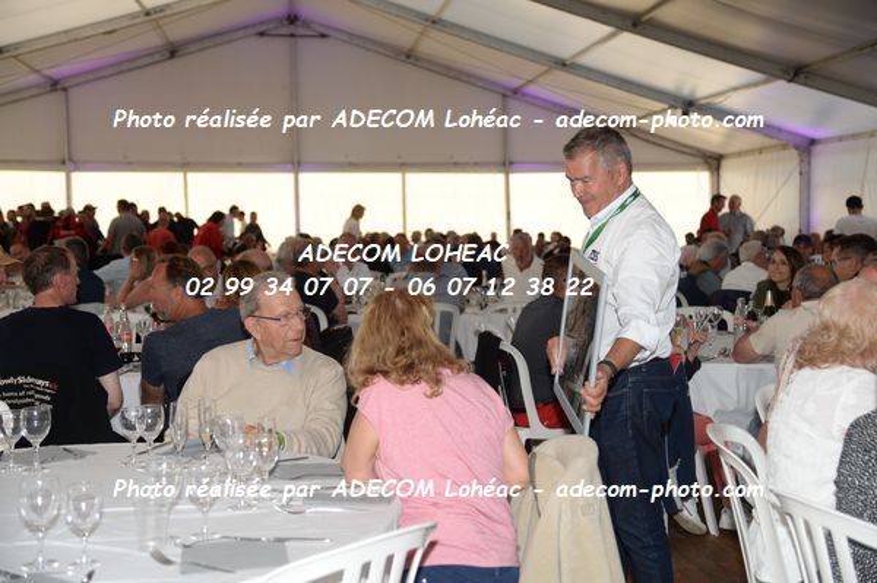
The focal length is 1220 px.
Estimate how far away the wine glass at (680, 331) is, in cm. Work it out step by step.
Opposite edges: (678, 316), (679, 350)
Physical size ≈ 17.3 cm
Apparent size = √((679 - 678)² + (350 - 316)²) = 34 px
Distance = focal length · physical size / apparent size = 1220 · 17.3 / 34 = 620.8 cm
